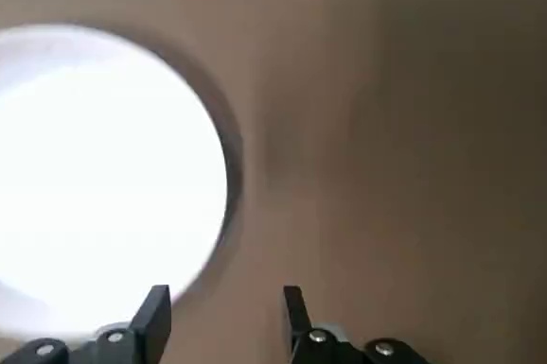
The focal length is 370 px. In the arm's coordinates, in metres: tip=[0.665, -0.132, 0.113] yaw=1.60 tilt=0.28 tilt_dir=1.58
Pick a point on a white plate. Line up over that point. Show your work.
White plate: pixel (87, 181)
Spot straight below the gripper: (195, 234)
Offset right in the image ≈ -0.067 m
Offset up in the image ≈ 0.040 m
Image right, in the arm's axes = (cos(yaw), sin(yaw)) = (cos(1.60), sin(1.60)) = (-0.029, 1.000)
Image up, in the arm's axes = (-sin(yaw), cos(yaw)) = (-1.000, -0.029)
Move = offset right × image right + offset up × image up = -0.067 × (-0.029, 1.000) + 0.040 × (-1.000, -0.029) = (-0.038, -0.068) m
Goal = tip + move = (0.665, -0.132) + (-0.038, -0.068) = (0.627, -0.200) m
Length of the move = √((-0.038)² + (-0.068)²) = 0.078 m
Lined up before the move (within 0.02 m)? 0.078 ≥ 0.02, so no
